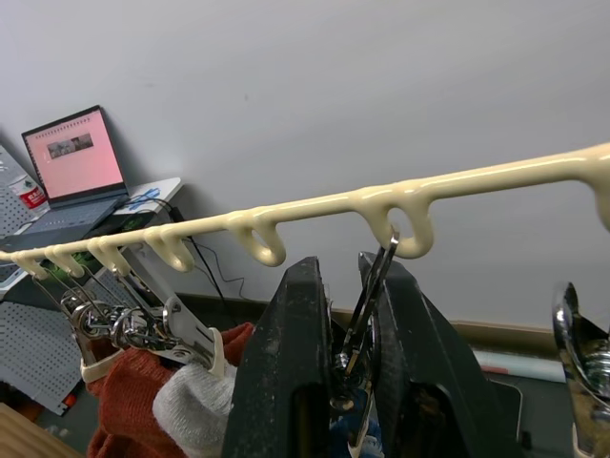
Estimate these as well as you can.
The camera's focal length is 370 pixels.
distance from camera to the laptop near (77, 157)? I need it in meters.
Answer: 1.064m
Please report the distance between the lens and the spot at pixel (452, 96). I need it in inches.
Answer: 24.9in
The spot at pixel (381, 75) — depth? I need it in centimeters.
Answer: 65.8cm
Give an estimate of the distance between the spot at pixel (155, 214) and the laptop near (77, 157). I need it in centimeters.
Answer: 39.9cm
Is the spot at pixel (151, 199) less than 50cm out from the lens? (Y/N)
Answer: N
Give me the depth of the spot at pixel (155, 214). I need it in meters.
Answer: 0.870m
